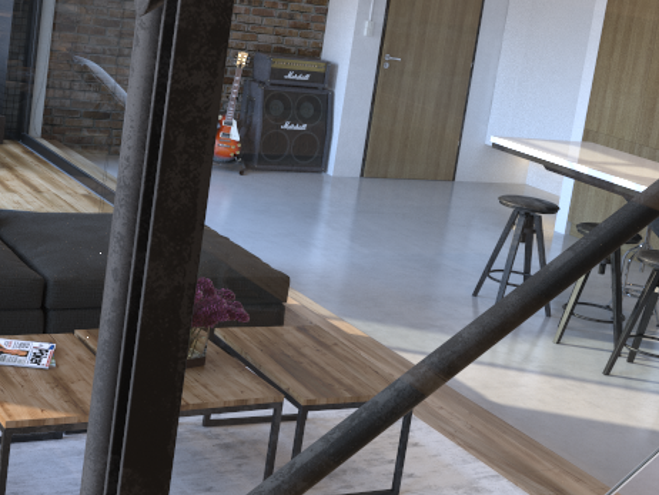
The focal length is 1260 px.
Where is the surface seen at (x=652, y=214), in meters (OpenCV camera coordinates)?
(0.21, -0.02, 0.80)

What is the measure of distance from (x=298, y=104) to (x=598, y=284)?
0.83 feet

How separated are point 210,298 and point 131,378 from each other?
6cm

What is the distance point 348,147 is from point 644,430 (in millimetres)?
322

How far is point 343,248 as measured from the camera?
2.26 ft

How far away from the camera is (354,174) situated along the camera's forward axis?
68cm

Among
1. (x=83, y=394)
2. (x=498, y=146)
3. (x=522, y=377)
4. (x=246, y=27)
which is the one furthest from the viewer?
(x=83, y=394)

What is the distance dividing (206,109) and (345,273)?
13cm

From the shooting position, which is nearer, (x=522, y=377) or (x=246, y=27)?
(x=246, y=27)

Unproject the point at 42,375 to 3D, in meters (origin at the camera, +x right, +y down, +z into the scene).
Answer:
(-0.82, 0.36, 3.66)

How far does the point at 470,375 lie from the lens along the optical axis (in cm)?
76

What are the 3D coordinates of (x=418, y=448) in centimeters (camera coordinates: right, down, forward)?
(5, 12, 75)

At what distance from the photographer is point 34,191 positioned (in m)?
6.86

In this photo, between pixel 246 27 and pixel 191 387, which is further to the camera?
pixel 191 387

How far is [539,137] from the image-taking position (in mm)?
737

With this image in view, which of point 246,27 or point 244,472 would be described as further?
point 244,472

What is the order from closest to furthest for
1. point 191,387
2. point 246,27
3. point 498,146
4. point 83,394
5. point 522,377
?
point 246,27, point 191,387, point 498,146, point 522,377, point 83,394

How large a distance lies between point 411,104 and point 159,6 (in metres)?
0.15

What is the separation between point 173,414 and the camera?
0.66m

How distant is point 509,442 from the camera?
792 mm

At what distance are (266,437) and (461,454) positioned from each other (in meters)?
0.14

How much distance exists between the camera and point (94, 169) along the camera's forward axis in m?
6.89

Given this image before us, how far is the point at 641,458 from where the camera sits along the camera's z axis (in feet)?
2.81
